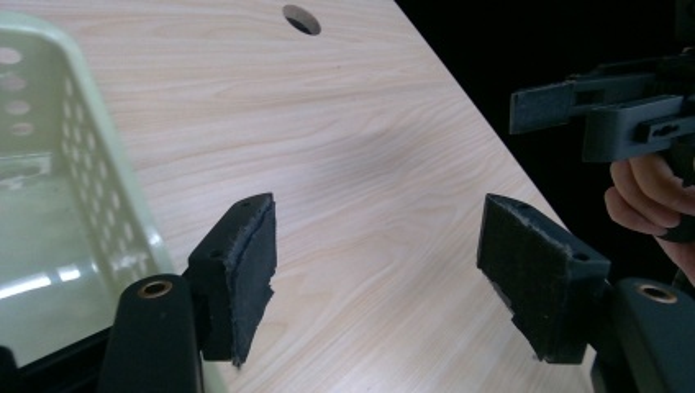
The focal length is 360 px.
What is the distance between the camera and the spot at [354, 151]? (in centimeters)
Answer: About 35 cm
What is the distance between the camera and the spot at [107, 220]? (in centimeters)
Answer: About 16 cm
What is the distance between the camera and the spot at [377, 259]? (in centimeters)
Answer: About 30 cm
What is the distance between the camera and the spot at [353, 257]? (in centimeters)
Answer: About 29 cm
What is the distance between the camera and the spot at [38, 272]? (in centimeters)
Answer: About 17 cm
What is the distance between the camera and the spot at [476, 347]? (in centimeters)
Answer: About 31 cm
